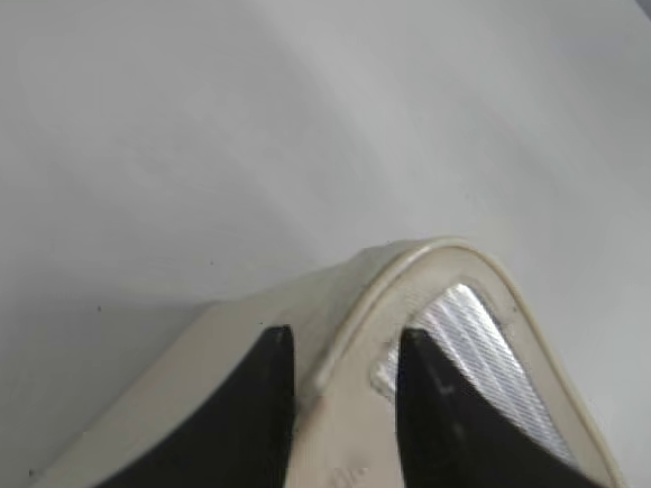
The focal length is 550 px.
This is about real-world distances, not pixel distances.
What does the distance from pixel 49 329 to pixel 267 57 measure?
7.31 inches

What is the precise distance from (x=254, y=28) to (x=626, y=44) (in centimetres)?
39.6

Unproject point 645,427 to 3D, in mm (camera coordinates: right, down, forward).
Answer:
(213, 122, 373)

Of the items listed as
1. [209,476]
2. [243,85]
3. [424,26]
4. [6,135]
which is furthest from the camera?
[424,26]

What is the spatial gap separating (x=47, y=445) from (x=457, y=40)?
0.357 m

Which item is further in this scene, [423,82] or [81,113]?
[423,82]

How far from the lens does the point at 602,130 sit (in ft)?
1.501

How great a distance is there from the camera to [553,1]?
1.588 ft

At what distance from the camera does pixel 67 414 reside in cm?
22.0

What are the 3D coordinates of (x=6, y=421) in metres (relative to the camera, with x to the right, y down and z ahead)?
(-0.117, 0.065, 0.209)

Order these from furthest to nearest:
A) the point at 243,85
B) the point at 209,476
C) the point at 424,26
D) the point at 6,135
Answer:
the point at 424,26
the point at 243,85
the point at 6,135
the point at 209,476

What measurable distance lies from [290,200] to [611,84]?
0.354m

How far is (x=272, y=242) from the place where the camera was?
0.284m

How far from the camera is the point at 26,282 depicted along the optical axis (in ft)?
0.741

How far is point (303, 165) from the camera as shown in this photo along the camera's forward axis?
307mm

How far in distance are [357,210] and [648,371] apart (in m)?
0.246

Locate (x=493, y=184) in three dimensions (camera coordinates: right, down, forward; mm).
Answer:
(115, -41, 374)

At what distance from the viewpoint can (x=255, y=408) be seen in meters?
0.086

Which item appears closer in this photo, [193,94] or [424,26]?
[193,94]

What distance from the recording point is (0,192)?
0.756ft

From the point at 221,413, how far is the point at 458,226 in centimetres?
28.2

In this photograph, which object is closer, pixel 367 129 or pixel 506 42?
pixel 367 129

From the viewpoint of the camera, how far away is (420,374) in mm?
98
